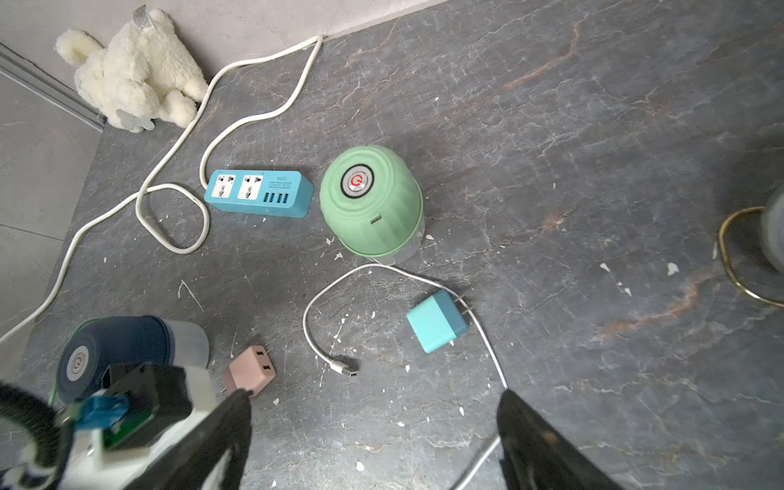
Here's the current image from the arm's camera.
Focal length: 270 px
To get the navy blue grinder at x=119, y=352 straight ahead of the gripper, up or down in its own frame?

The gripper should go down.

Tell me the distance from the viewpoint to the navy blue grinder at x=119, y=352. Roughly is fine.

Somewhere near 11 inches.

